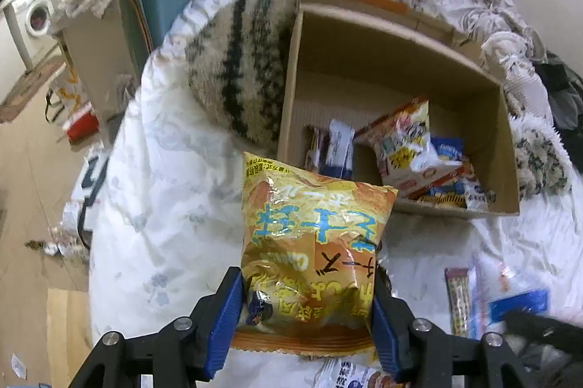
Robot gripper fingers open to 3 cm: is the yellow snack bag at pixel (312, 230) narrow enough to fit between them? No.
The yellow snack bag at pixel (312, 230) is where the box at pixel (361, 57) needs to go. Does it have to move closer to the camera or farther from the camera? Closer.
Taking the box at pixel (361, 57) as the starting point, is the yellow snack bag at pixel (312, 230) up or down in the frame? Down.
